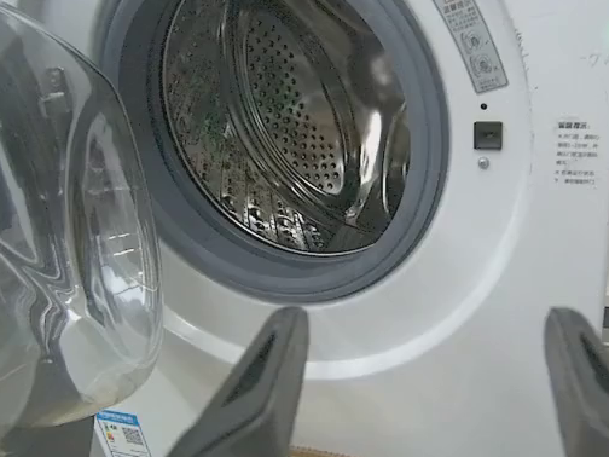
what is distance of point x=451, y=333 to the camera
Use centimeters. 50.9 centimeters
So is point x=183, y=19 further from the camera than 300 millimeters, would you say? yes
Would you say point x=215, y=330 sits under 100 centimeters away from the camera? yes
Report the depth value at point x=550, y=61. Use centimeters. 39.6 centimeters
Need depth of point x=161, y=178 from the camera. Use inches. 25.3 inches
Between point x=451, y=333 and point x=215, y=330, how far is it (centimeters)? 26.8 centimeters
